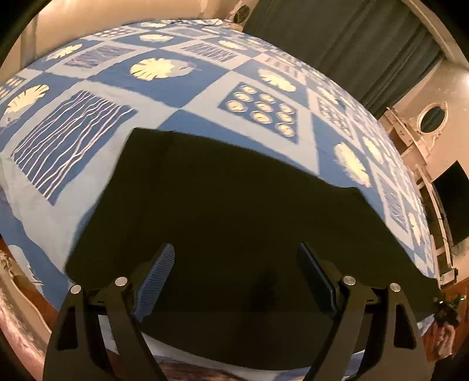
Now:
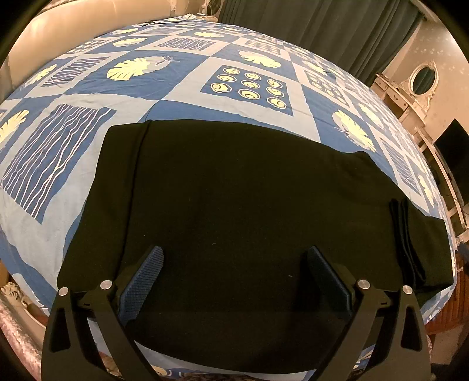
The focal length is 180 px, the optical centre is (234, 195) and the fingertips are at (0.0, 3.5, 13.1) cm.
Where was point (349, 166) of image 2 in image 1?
[342, 200]
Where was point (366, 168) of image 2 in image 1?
[357, 203]
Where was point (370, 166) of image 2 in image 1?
[361, 202]
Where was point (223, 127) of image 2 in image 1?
[232, 152]
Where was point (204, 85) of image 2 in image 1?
[221, 100]
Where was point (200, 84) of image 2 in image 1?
[218, 100]
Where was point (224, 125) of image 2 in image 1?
[233, 150]
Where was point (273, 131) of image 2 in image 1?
[275, 161]
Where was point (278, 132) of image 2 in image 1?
[280, 163]
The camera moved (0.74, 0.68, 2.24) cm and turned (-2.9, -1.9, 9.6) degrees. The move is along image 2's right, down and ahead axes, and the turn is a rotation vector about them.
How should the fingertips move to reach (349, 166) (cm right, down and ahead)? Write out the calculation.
Match in image 1: (342, 200)
Lens distortion: too large to triangulate
Depth ≈ 18.0 cm
Right of the camera ≈ 13.7 cm
Down from the camera ≈ -3.4 cm
Offset = (right, down, depth) - fingertips = (13.7, -3.4, 18.0) - (0.0, 3.5, 13.1) = (13.7, -6.9, 4.9) cm
Between the fingers? no
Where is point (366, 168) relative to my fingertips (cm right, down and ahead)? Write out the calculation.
Match in image 1: (357, 203)
Lens distortion: too large to triangulate
Depth ≈ 19.2 cm
Right of the camera ≈ 17.6 cm
Down from the camera ≈ -3.7 cm
Offset = (right, down, depth) - fingertips = (17.6, -3.7, 19.2) - (0.0, 3.5, 13.1) = (17.6, -7.2, 6.1) cm
Between the fingers? no
